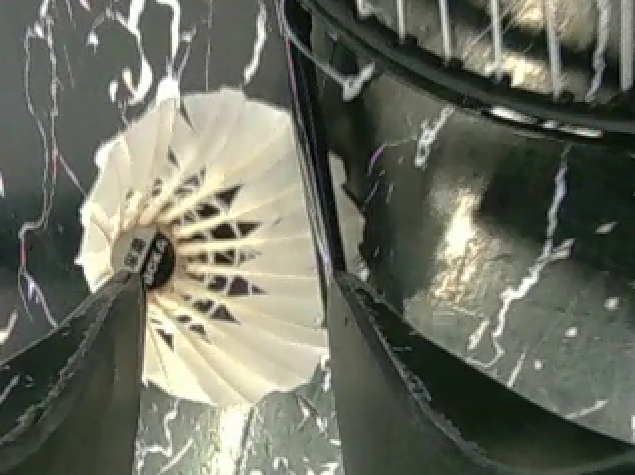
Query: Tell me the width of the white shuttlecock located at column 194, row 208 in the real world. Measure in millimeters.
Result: Approx. 53 mm.
